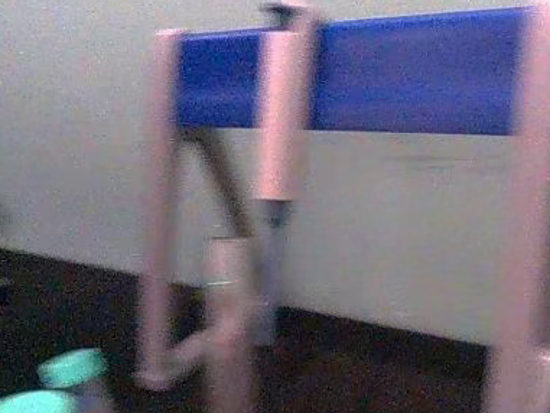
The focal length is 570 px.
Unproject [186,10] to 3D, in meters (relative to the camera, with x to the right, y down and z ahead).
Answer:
(-0.082, -0.185, 0.569)

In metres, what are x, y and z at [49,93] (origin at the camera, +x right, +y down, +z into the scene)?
(-0.266, -0.133, 0.720)

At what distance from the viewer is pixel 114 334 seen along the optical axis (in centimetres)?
56.8

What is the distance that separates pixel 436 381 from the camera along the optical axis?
42.5 cm

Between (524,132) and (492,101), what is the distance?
0.025 m

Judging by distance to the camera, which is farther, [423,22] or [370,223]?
[370,223]

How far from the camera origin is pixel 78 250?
2.580 feet

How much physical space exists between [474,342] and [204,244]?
1.030ft

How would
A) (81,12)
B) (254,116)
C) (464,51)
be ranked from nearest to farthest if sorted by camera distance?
(464,51)
(254,116)
(81,12)

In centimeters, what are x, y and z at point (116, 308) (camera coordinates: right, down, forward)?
(-17.1, 11.1, 62.9)

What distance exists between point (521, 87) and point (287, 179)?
5.74 inches

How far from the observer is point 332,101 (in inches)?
14.29

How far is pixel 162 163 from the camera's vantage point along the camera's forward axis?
0.445m

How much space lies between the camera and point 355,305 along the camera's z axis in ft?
1.781

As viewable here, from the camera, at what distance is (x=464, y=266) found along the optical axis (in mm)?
470

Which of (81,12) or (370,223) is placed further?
(81,12)

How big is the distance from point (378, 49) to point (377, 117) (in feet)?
0.131

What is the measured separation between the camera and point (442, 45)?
0.321 m

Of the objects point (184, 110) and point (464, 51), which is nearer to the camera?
point (464, 51)

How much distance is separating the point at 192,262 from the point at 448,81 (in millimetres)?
417

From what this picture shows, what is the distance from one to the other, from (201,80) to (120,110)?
0.261 meters

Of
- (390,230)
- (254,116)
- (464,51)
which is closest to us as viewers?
(464,51)

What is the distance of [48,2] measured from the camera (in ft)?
2.215
